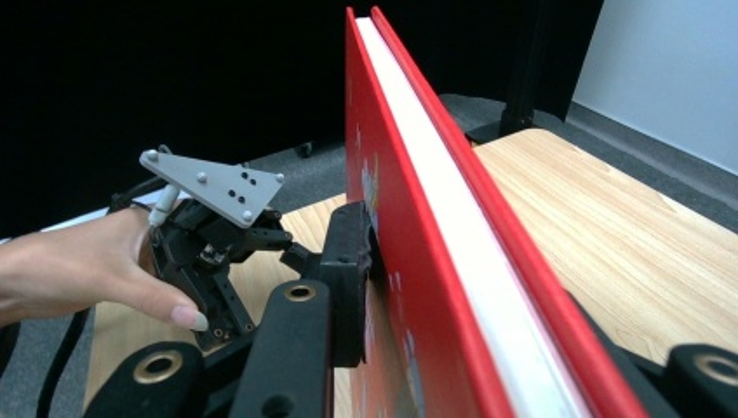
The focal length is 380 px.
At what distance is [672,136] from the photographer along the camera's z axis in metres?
1.34

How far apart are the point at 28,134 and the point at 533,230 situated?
129.3 cm

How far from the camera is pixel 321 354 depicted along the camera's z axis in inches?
2.49

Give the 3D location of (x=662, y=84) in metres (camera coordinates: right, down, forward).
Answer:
(1.036, -0.440, 1.312)

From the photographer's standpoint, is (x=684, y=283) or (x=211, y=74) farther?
(x=211, y=74)

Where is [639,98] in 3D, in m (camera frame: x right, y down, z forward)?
(1.020, -0.417, 1.399)

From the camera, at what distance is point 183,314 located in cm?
24.2

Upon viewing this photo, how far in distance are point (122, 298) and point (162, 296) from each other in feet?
0.08

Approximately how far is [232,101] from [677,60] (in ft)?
4.87

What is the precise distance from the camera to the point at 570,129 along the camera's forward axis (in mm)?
1625

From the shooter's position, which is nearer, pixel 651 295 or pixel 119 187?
pixel 651 295

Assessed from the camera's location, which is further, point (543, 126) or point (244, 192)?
point (543, 126)

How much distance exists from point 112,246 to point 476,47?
5.123 feet

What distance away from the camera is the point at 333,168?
1.57 metres

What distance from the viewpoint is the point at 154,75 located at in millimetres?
1084

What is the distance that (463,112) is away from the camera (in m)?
1.82

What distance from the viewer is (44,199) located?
113.9 cm
